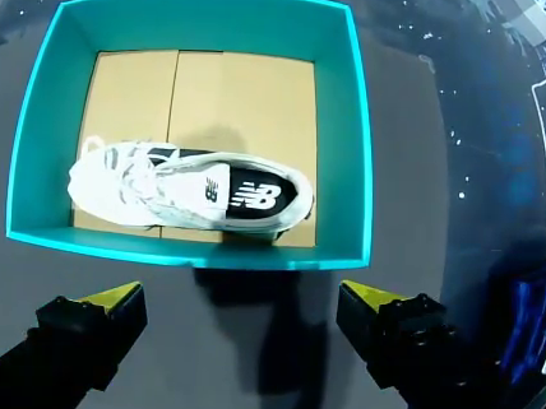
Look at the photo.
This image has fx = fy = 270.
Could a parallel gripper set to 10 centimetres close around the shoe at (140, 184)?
Yep.
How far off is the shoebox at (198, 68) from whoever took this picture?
Approx. 37.3 centimetres.
